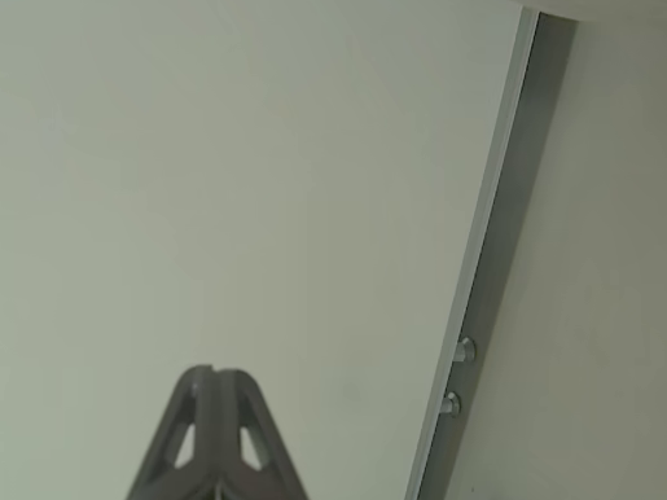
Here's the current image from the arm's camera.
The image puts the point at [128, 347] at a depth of 73.9 cm.
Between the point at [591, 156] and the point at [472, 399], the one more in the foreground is the point at [591, 156].
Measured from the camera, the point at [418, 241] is 79.7 cm away.
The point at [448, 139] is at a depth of 75.8 cm.
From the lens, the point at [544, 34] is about 77.4 cm away.
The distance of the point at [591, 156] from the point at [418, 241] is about 19.2 cm.
